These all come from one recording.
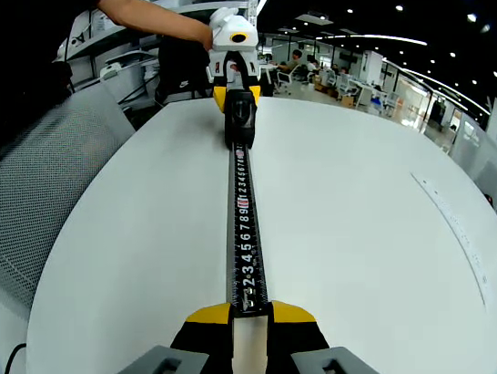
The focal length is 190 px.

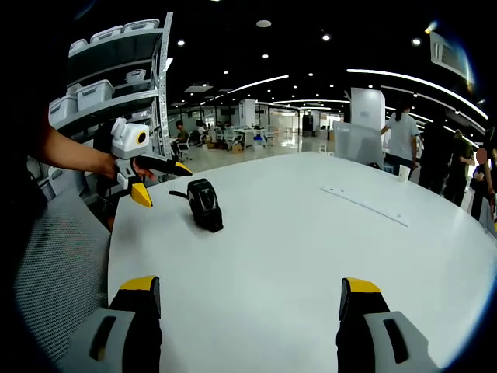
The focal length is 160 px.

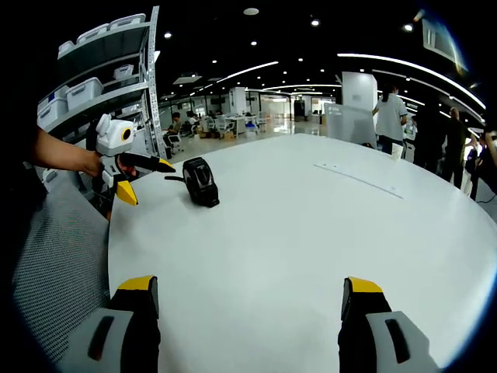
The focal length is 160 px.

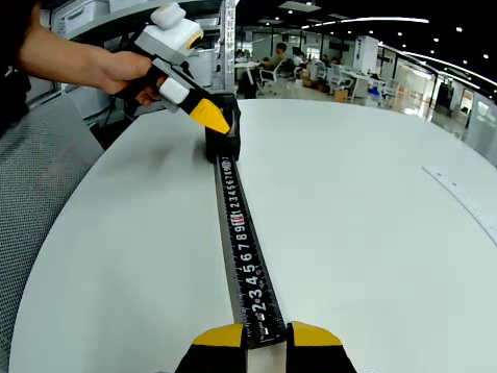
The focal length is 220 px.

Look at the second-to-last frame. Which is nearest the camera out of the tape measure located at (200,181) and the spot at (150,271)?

spot at (150,271)

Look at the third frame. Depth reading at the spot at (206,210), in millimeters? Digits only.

298

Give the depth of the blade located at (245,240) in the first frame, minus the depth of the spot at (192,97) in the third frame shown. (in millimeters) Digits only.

-4721

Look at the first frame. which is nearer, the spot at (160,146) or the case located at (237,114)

case located at (237,114)

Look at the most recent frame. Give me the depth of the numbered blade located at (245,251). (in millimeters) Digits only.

154

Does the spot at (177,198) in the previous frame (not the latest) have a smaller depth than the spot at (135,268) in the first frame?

no

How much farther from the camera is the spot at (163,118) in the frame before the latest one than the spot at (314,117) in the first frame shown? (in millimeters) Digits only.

4377

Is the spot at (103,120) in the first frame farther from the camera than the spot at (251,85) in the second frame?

no

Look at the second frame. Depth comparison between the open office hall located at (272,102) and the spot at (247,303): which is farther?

open office hall located at (272,102)

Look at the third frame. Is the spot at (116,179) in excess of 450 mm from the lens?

no

